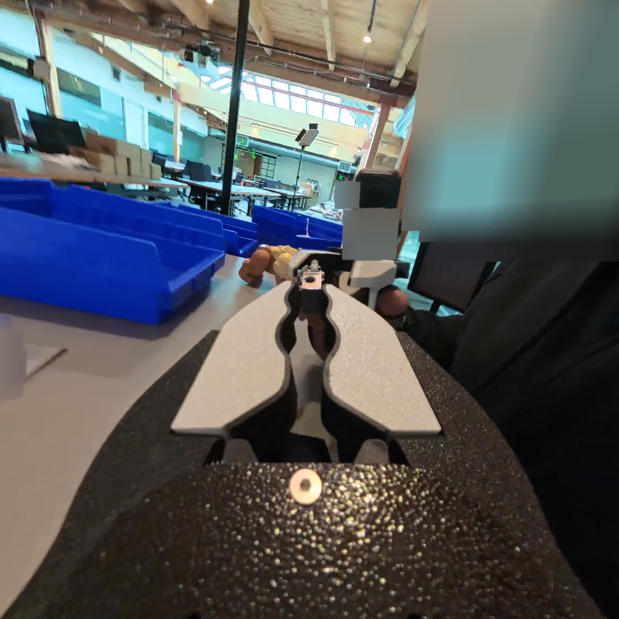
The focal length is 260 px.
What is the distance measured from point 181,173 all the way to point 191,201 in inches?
43.74

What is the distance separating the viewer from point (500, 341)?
21.2 centimetres

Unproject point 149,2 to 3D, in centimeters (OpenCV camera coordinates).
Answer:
(-273.0, -523.3, 442.1)

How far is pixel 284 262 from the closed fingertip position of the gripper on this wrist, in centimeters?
31.9

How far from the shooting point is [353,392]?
71mm

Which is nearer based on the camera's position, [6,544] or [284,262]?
[6,544]

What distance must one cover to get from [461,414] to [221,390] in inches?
2.49

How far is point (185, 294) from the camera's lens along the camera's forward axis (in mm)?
322

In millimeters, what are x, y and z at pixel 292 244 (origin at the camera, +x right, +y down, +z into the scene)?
(-53, -199, 792)

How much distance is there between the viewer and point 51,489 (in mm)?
147

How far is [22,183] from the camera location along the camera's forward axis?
37.7cm

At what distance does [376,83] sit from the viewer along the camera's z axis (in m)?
4.647

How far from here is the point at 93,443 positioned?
174 millimetres

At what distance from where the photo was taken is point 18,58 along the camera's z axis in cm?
436.9

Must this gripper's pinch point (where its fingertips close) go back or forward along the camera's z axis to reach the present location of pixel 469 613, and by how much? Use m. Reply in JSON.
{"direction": "back", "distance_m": 0.106}

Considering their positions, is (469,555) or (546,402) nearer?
(469,555)

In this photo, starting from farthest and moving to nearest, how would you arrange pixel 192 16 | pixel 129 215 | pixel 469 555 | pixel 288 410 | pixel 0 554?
pixel 192 16 → pixel 129 215 → pixel 0 554 → pixel 288 410 → pixel 469 555

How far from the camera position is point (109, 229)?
442 mm

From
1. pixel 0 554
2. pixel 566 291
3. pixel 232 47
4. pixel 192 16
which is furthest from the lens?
pixel 232 47

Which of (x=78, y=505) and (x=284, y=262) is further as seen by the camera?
(x=284, y=262)

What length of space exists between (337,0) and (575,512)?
5369 mm

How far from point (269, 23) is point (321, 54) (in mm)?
931

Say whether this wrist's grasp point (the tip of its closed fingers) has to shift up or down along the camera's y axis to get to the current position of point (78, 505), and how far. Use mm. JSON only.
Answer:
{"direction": "down", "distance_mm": 48}

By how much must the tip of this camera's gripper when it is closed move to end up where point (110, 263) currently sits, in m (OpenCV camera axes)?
(-0.203, -0.035, 0.124)

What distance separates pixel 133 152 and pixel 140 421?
319.1cm

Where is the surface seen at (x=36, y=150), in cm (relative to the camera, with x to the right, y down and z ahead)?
(-215.7, -125.5, 205.3)

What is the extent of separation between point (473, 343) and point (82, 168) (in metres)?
2.841
